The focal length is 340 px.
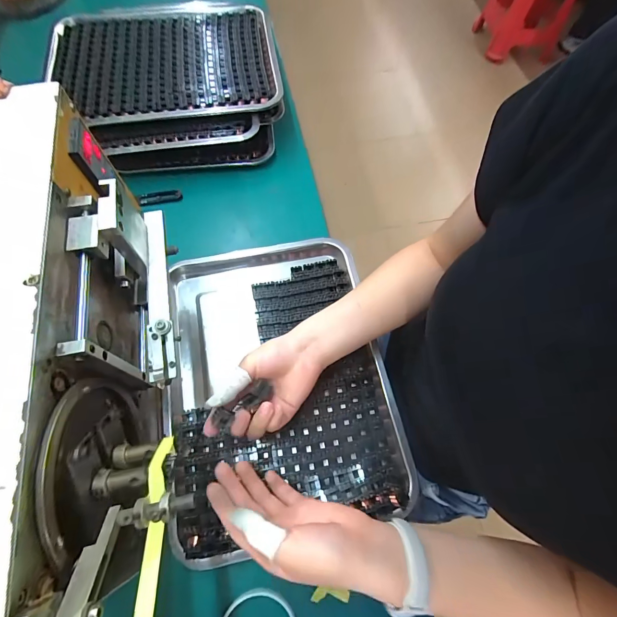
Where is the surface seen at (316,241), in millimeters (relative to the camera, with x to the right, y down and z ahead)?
(13, -105, 532)

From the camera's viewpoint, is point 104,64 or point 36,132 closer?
point 36,132

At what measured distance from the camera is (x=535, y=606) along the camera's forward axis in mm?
278

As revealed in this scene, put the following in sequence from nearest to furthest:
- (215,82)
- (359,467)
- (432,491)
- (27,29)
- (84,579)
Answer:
(84,579), (359,467), (432,491), (215,82), (27,29)

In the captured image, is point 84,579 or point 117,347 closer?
point 84,579

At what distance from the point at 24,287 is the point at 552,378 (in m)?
0.423

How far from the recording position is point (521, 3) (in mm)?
1494

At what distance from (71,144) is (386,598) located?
48.2cm

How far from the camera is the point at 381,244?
148.7 centimetres

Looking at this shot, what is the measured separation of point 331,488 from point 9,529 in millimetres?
298

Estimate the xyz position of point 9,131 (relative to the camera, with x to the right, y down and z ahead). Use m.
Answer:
(-0.264, -0.156, 0.301)

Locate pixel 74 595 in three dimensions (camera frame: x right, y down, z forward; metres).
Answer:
(-0.140, 0.171, 0.199)

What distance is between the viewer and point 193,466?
16.06 inches

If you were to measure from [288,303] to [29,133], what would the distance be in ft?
1.067

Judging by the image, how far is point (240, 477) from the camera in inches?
13.22

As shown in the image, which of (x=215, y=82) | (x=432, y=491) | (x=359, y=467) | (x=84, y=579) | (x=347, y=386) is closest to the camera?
(x=84, y=579)

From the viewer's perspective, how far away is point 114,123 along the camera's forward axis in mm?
539

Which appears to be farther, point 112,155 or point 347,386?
point 112,155

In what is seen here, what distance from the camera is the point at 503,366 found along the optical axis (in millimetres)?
306

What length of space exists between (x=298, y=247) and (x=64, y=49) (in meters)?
0.541

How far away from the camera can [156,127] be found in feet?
1.811

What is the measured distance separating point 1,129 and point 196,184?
11.85 inches

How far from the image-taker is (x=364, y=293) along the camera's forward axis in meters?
0.404
